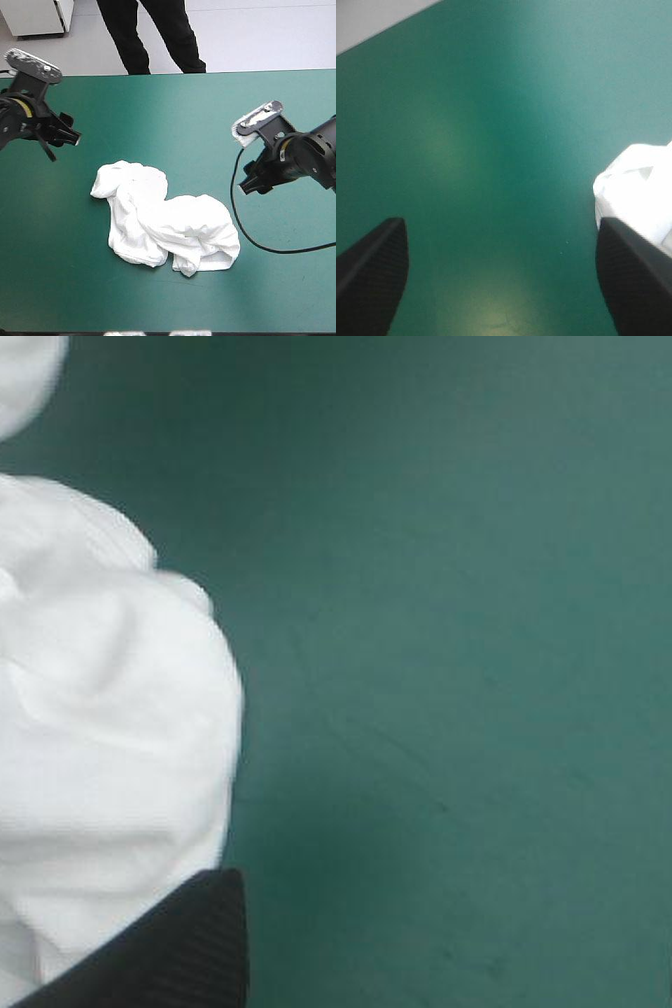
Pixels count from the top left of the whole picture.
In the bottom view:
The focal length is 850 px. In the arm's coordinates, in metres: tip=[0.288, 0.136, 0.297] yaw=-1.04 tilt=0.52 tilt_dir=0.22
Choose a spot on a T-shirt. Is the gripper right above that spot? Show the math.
T-shirt: pixel (45, 717)
Going straight down, the gripper lands at: (356, 859)
Offset right in the image ≈ -0.101 m
Offset up in the image ≈ 0.044 m
Image right, in the arm's axes = (cos(yaw), sin(yaw)) = (cos(-1.04), sin(-1.04)) = (0.506, -0.862)
Image up, in the arm's axes = (-sin(yaw), cos(yaw)) = (0.862, 0.506)
Move = offset right × image right + offset up × image up = -0.101 × (0.506, -0.862) + 0.044 × (0.862, 0.506) = (-0.013, 0.109) m
Goal = tip + move = (0.288, 0.136) + (-0.013, 0.109) = (0.275, 0.245) m
Length of the move = √((-0.013)² + 0.109²) = 0.110 m
Lined up (within 0.02 m)? 0.110 ≥ 0.02, so no
